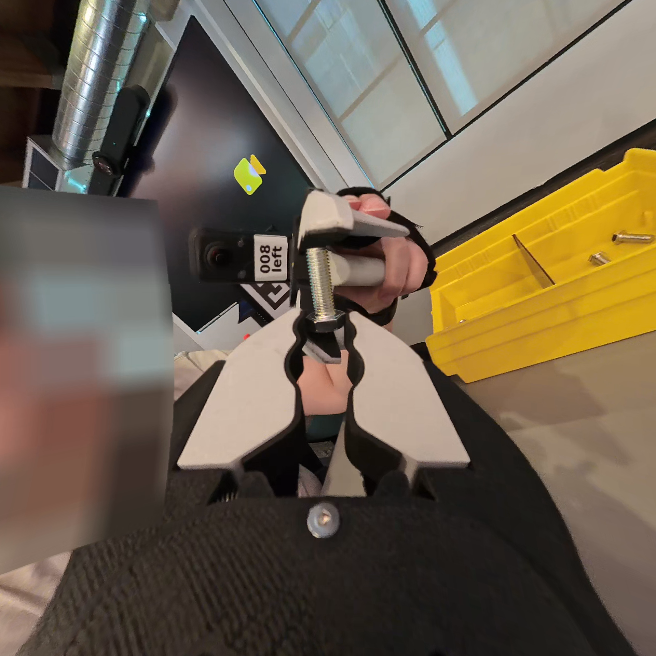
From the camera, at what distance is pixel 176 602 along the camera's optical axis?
4.1 cm

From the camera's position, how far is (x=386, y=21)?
1998 millimetres

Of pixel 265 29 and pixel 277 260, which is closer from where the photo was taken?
pixel 277 260

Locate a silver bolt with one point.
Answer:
(319, 276)

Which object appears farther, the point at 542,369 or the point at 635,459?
the point at 542,369

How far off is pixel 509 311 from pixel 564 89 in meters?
2.70

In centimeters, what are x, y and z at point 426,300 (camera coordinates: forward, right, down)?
(60.9, 21.7, -6.0)

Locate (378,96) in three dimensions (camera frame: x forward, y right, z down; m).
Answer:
(2.263, 0.412, -1.904)

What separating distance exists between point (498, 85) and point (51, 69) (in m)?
3.44

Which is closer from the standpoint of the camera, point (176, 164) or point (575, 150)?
point (176, 164)

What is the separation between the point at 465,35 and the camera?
75.53 inches

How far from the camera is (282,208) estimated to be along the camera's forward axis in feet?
4.67

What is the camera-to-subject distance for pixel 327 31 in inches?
83.72

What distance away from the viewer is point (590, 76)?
1.83 metres

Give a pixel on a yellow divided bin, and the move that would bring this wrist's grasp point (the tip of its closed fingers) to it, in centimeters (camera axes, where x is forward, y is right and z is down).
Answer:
(532, 301), offset (12.8, 20.5, -2.0)

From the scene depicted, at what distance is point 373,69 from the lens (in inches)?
85.65

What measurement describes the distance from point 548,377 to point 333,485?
30.3cm

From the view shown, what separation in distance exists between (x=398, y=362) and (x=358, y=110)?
295.0cm

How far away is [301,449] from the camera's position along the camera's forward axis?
0.260 ft
